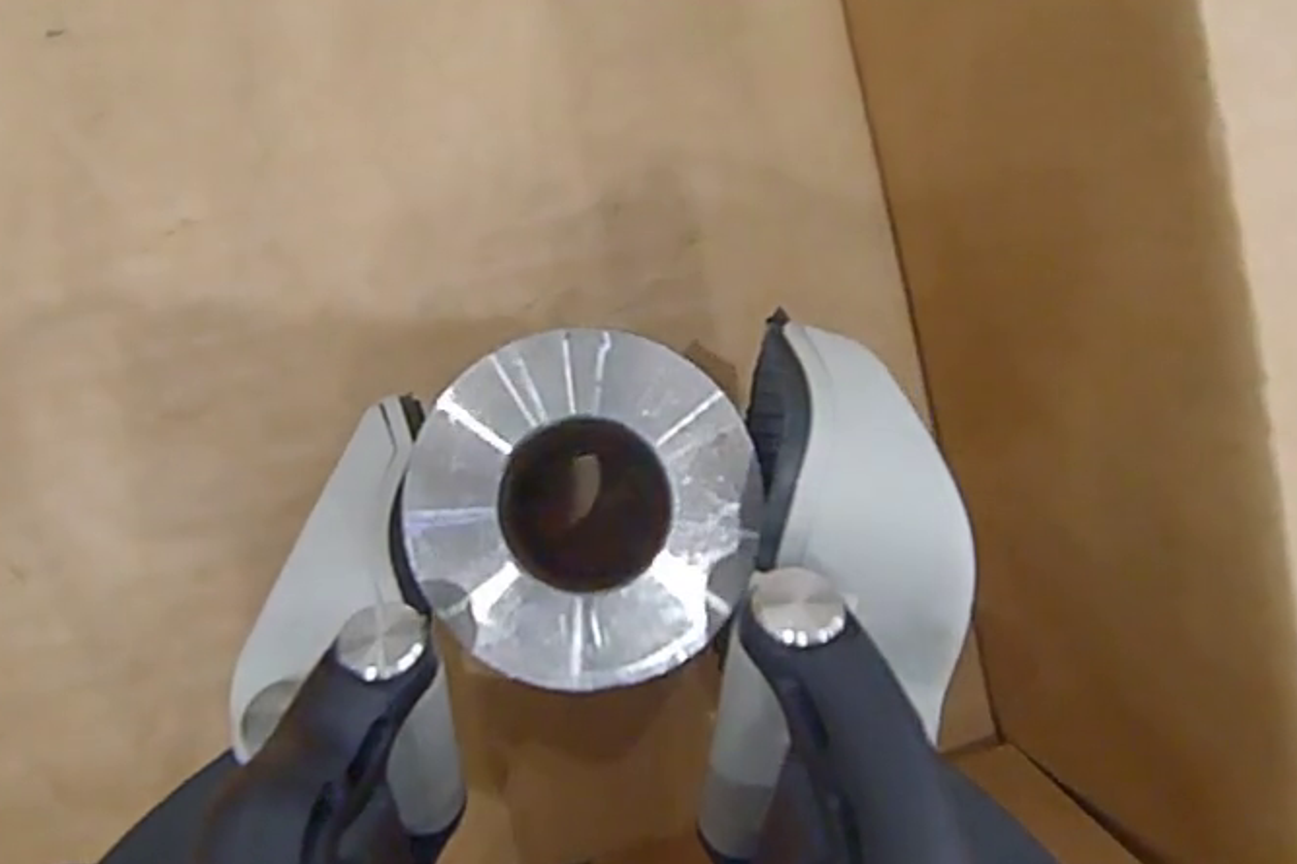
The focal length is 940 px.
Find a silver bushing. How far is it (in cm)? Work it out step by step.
Pixel: (575, 606)
Edge pixels: (578, 329), (578, 694)
Size in pixels = 694 − 329 = 365 px
Physical size ≈ 4.0 cm
Depth = focal length × physical size / size in pixels = 940 × 4.0 / 365 = 10.3 cm
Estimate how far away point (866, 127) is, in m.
0.150
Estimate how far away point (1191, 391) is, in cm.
9.6
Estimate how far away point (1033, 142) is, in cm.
11.0
